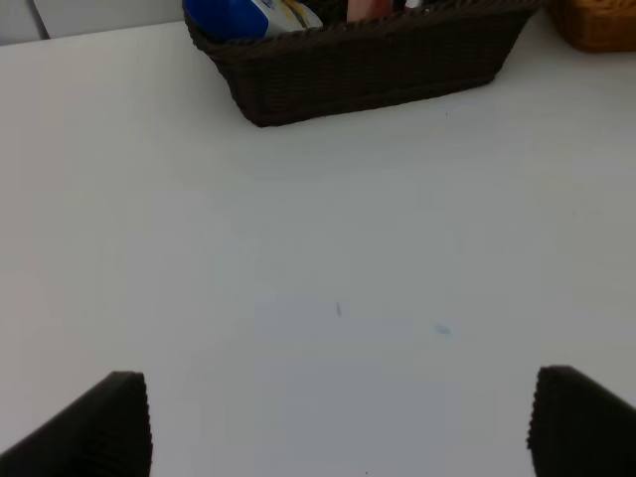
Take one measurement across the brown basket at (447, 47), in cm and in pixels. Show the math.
True size ≈ 24.7 cm
Edge pixels: (219, 70), (515, 39)
Size in the image = √((515 - 219)² + (70 - 39)²) = 298 px
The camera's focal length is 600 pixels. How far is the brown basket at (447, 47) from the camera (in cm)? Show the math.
Distance from the camera = focal length · true size / size in the image = 600 · 24.7 / 298 = 49.7 cm
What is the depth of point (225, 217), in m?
0.474
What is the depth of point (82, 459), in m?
0.093
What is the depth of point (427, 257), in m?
0.449
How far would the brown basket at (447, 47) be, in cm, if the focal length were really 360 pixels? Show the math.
Distance from the camera = focal length · true size / size in the image = 360 · 24.7 / 298 = 29.8 cm
